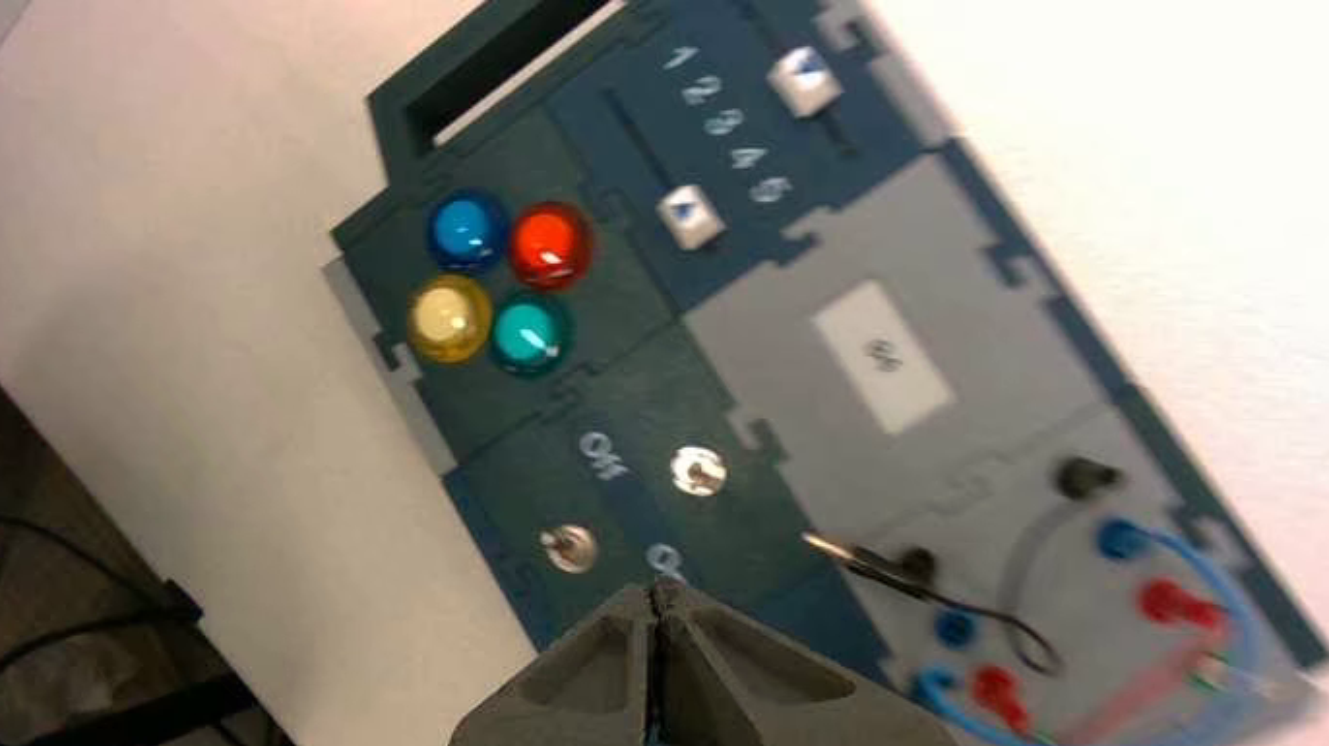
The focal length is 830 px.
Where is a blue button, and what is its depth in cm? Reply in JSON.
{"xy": [467, 227], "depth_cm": 30.5}
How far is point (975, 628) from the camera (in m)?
0.266
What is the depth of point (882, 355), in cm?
27.7
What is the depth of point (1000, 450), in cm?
26.7
